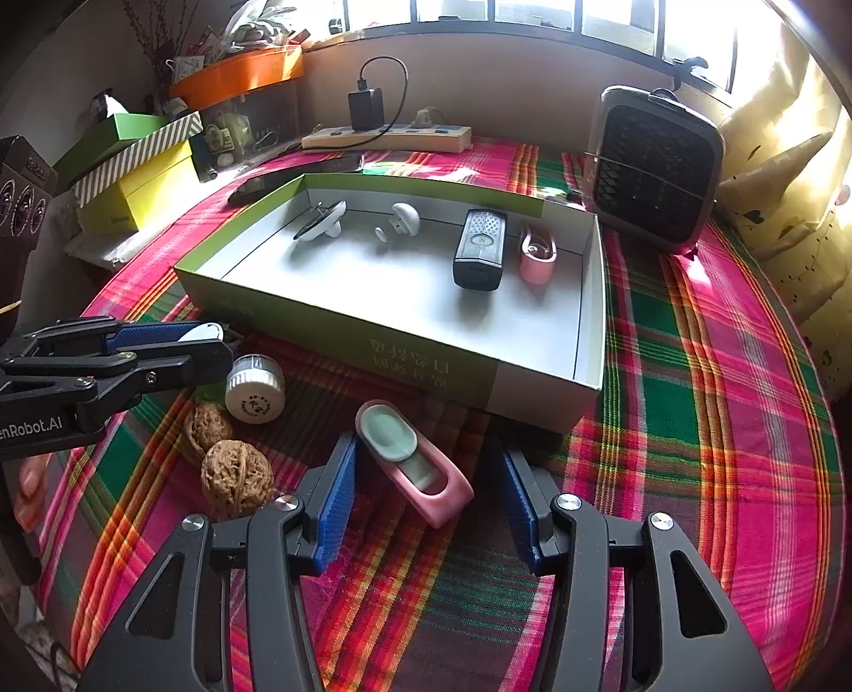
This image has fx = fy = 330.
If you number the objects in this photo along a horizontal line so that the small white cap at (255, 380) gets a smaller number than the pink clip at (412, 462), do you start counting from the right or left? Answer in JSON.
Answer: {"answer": "left"}
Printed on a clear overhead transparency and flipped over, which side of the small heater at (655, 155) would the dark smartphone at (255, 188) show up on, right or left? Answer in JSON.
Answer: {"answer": "right"}
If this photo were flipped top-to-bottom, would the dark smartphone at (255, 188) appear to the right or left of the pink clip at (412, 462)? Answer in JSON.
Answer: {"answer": "left"}
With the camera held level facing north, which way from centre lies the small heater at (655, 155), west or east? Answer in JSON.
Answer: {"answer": "east"}
